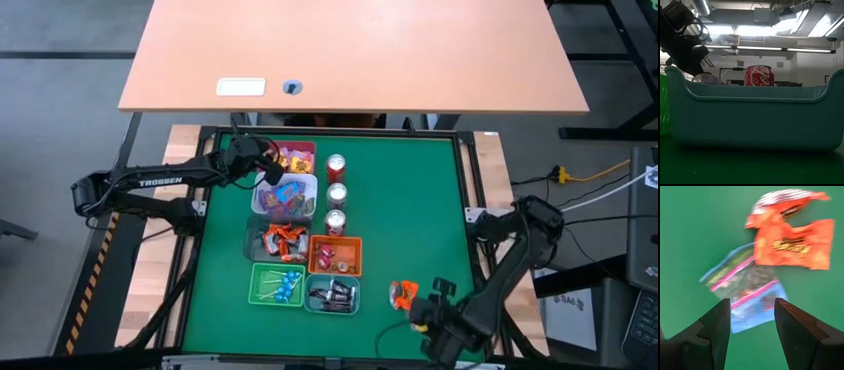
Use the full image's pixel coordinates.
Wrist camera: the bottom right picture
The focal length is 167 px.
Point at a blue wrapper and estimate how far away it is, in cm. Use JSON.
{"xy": [739, 290], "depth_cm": 18.1}
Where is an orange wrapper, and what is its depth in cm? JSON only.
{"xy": [793, 244], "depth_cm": 16.1}
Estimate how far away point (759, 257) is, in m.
0.163
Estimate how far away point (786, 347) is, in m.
0.093
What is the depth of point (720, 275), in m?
0.184
